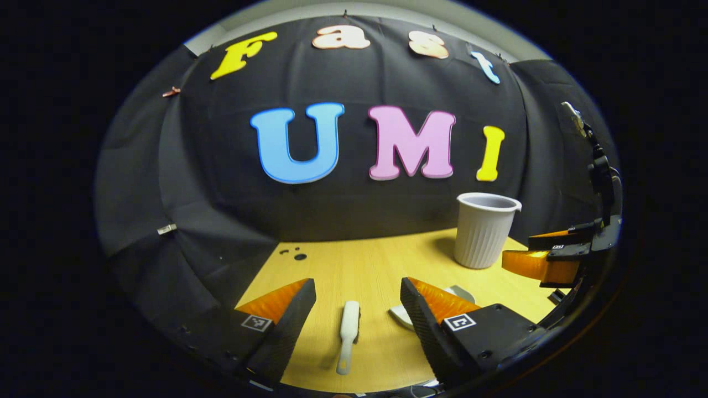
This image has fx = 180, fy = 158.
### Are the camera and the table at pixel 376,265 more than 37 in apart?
no

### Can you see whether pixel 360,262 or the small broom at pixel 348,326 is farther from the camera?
pixel 360,262

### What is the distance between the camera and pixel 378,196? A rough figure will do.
27 in

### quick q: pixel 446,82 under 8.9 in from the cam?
no

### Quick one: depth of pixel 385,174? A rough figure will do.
26 in

